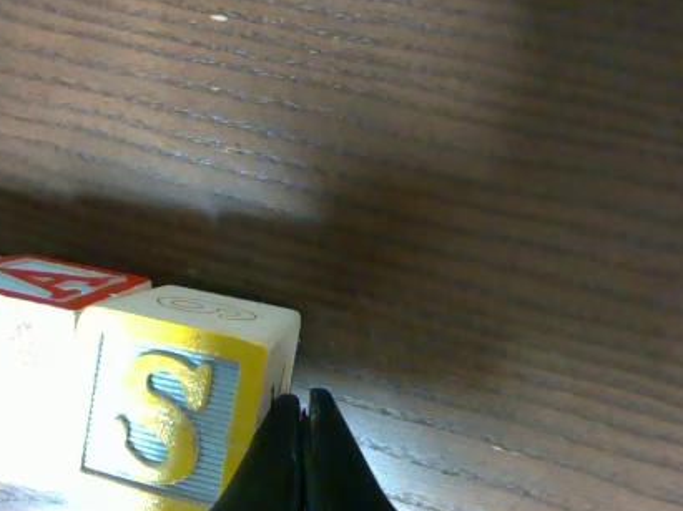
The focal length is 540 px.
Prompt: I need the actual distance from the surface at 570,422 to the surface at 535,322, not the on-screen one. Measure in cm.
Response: Approx. 2.2 centimeters.

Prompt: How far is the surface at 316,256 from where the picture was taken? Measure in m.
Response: Approx. 0.110 meters.

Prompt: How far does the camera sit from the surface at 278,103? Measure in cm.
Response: Approx. 10.6 centimeters.

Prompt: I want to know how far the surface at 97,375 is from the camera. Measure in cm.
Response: Approx. 8.0 centimeters.

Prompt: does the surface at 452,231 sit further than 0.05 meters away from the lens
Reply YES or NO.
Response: YES.

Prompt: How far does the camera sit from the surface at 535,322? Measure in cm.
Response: Approx. 11.0 centimeters.

